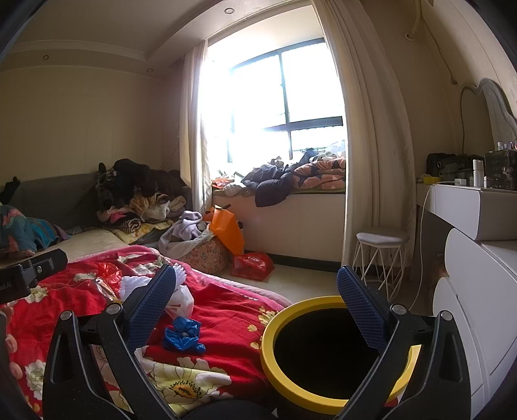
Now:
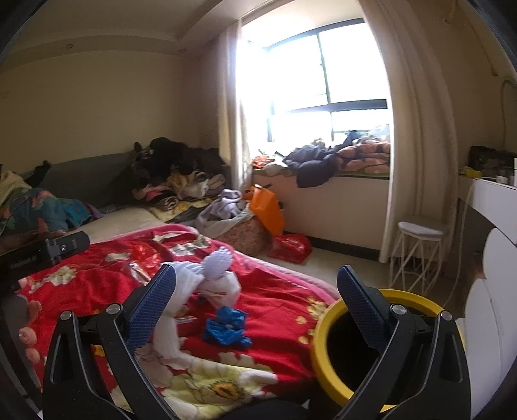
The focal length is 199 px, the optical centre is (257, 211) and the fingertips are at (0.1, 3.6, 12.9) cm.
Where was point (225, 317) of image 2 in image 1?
[180, 326]
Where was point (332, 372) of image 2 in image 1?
[282, 373]
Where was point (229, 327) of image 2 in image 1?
[184, 335]
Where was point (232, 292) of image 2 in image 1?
[185, 304]
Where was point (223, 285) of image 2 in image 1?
[177, 298]
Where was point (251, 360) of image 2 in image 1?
[207, 364]
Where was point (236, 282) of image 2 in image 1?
[189, 295]
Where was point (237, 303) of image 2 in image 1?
[192, 314]
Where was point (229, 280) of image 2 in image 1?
[183, 293]
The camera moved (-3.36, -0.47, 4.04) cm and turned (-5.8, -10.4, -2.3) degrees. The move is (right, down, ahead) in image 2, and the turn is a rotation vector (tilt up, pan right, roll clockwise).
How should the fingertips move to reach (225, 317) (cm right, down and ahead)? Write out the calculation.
In image 1: (180, 326)
Lens distortion: too large to triangulate
Estimated depth ≈ 27.7 cm
Right of the camera ≈ -5.0 cm
Down from the camera ≈ 16.5 cm
From the fingertips = (right, down, depth) - fingertips = (-5.0, 16.5, 27.7) - (0.1, 3.6, 12.9) = (-5.1, 12.9, 14.8) cm
Would the fingertips close on that exact spot? no
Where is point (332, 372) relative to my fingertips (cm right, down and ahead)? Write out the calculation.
In image 1: (282, 373)
Lens distortion: too large to triangulate
Estimated depth ≈ 17.1 cm
Right of the camera ≈ 9.4 cm
Down from the camera ≈ 19.8 cm
From the fingertips = (right, down, depth) - fingertips = (9.4, 19.8, 17.1) - (0.1, 3.6, 12.9) = (9.3, 16.2, 4.2) cm
Would the fingertips close on that exact spot? no
